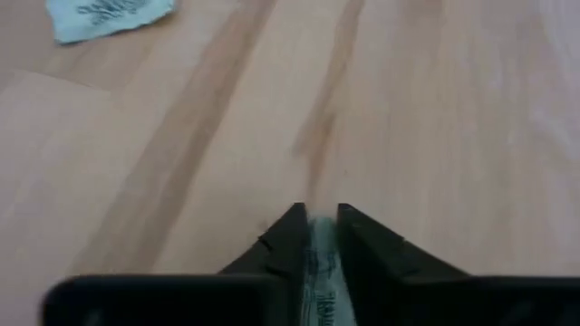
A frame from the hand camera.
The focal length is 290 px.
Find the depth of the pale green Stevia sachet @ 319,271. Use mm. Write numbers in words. one hundred millimetres
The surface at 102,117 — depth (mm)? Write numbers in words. one hundred sixteen millimetres
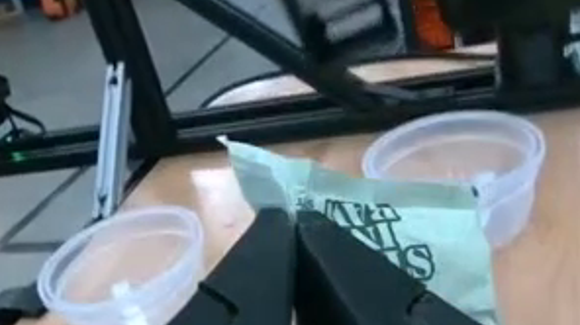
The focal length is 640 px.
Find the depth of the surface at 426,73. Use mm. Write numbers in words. six hundred thirty-eight millimetres
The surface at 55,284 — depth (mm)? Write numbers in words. three hundred sixty-nine millimetres
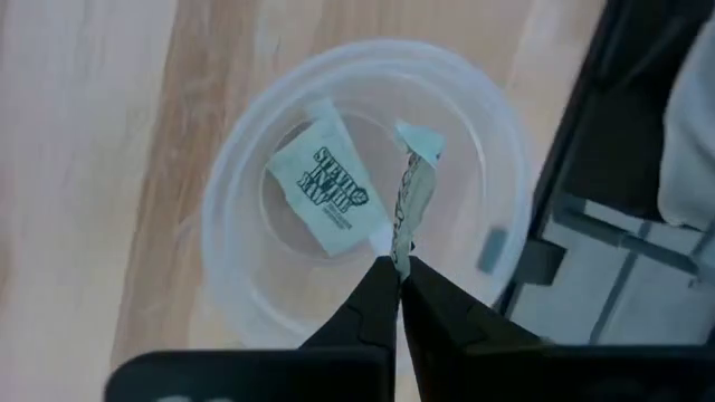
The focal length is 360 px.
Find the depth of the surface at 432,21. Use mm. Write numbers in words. one hundred forty-six millimetres
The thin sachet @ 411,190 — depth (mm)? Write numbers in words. ninety-nine millimetres
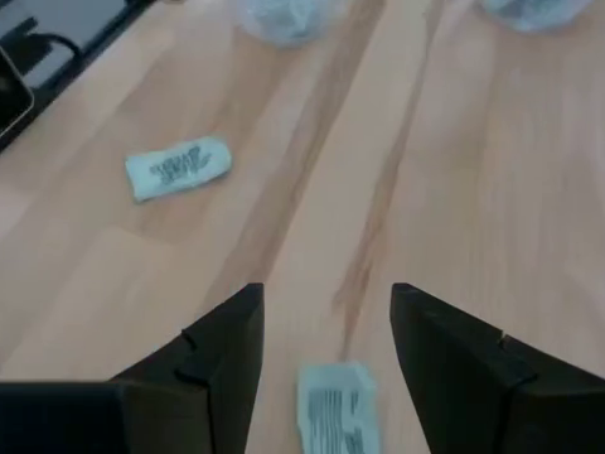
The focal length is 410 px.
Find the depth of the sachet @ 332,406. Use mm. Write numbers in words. one hundred sixty-seven millimetres
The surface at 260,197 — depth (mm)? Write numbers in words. two hundred twenty-seven millimetres
